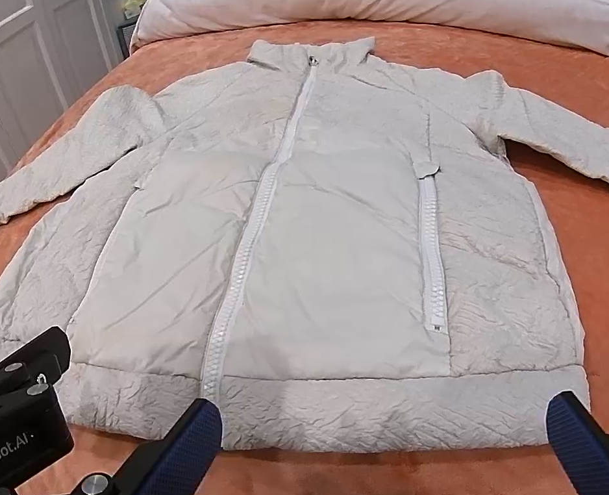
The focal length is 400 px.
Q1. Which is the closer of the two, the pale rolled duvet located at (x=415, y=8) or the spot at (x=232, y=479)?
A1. The spot at (x=232, y=479)

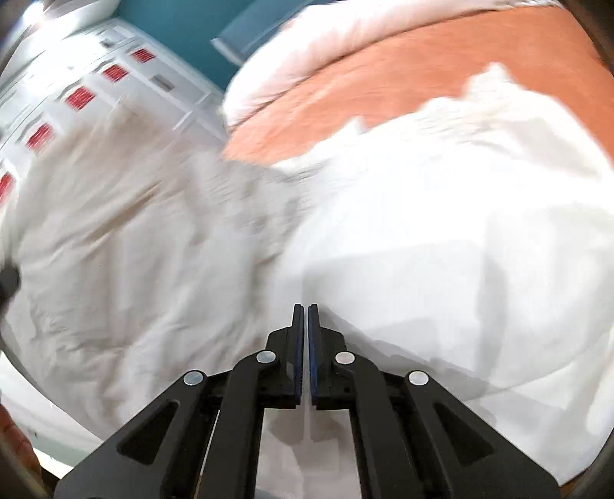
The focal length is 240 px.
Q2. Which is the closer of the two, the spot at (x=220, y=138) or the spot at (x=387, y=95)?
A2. The spot at (x=387, y=95)

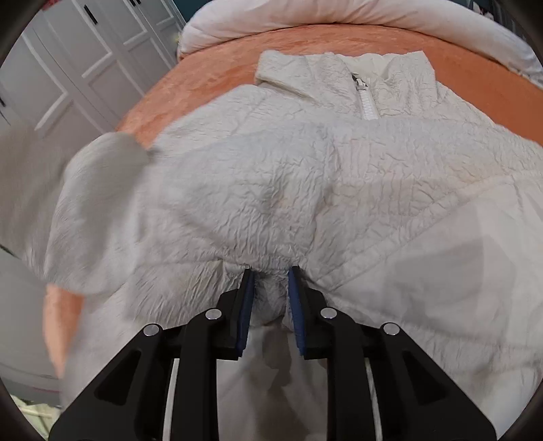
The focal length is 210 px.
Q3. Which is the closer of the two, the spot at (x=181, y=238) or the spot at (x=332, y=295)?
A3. The spot at (x=332, y=295)

